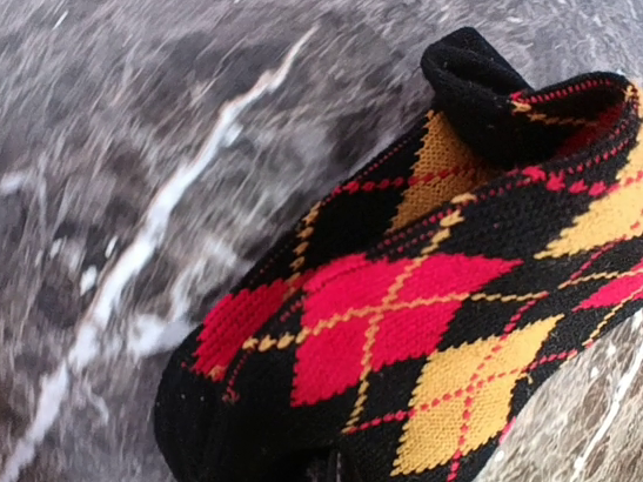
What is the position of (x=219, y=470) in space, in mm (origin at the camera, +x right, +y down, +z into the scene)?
(-22, 48, 74)

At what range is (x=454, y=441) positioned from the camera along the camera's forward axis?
8.9 centimetres

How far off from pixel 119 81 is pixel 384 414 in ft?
0.34

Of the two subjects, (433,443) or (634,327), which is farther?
(634,327)

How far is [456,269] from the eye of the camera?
0.07m

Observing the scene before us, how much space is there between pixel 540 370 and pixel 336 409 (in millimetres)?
58

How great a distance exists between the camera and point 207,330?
0.08 meters

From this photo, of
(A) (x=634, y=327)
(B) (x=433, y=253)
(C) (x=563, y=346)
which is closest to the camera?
(B) (x=433, y=253)

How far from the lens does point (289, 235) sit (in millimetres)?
89

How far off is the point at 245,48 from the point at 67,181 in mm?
55

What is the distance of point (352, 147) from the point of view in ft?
0.33

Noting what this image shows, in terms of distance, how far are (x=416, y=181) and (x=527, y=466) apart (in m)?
0.11

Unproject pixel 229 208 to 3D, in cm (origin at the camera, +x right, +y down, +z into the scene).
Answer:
(-2.2, -0.8, 9.3)

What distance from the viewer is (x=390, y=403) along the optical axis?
85 millimetres

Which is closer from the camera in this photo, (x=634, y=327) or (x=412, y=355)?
(x=412, y=355)

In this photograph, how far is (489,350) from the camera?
8.7cm

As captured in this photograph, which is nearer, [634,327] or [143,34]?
[143,34]

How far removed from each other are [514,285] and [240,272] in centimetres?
6.1

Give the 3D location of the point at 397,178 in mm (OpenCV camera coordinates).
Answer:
(18, -14, 91)

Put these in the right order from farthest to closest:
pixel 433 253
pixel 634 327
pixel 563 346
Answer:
pixel 634 327, pixel 563 346, pixel 433 253

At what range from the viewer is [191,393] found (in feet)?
0.26

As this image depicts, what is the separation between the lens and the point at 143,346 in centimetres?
8.9
